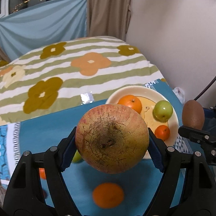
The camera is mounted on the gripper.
Relative to the camera, the apple at pixel (112, 138) sits at a depth of 7.6 centimeters.
The z-distance from the camera to the point at (57, 62) is 66.3 centimeters.
The point at (162, 55) lies at roughly 76.1 centimeters from the camera.
Of the point at (83, 148) and the point at (179, 116), the camera is farther from the point at (179, 116).
The apple at pixel (112, 138) and the point at (40, 91) are 61.5 centimeters apart.
